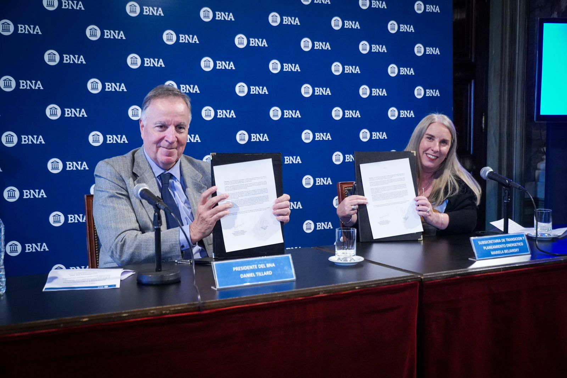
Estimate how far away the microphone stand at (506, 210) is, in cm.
187.3
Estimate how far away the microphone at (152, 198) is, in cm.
130.5
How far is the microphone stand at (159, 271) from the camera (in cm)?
133.0
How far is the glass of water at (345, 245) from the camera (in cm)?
156.5
